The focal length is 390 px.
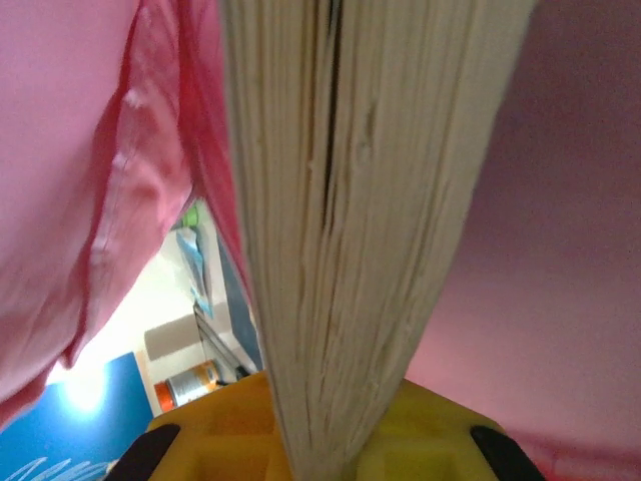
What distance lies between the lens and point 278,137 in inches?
1.97

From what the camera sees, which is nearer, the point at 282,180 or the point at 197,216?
the point at 282,180

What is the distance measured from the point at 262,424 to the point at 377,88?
5.6 centimetres

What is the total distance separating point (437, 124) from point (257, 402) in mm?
56

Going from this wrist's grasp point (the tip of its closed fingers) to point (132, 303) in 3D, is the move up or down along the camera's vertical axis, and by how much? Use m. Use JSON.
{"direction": "down", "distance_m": 0.079}

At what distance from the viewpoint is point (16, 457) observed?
650mm

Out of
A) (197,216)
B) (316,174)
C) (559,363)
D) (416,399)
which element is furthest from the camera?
(197,216)

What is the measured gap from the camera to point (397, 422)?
6.5 cm

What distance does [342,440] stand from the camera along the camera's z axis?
0.060 metres

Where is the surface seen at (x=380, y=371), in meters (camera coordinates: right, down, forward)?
(0.009, 0.020, 0.059)

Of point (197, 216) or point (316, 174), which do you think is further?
point (197, 216)

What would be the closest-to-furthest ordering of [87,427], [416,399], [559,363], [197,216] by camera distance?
[416,399], [559,363], [197,216], [87,427]

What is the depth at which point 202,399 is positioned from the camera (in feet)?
0.236

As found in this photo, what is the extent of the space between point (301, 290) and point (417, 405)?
0.109 ft

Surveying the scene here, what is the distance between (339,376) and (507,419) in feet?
0.510

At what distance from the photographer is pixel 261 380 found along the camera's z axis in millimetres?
79

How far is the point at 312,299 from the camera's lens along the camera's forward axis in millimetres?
55

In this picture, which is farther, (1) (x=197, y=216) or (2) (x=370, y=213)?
(1) (x=197, y=216)

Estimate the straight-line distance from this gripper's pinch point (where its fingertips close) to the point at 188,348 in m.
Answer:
0.768

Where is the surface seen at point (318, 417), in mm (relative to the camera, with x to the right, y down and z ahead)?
(0, 27, 60)

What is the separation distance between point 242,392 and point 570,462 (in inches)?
5.90

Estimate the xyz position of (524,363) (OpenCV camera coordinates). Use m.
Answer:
(0.084, 0.050, 0.159)

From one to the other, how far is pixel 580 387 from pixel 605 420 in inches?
0.48

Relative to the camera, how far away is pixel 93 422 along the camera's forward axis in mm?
713

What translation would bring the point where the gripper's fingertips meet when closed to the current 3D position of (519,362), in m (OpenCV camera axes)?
(0.081, 0.016, 0.067)

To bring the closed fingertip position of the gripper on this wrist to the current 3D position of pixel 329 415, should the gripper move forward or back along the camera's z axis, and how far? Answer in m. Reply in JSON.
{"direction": "back", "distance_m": 0.034}

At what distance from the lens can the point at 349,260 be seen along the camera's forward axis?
0.054m
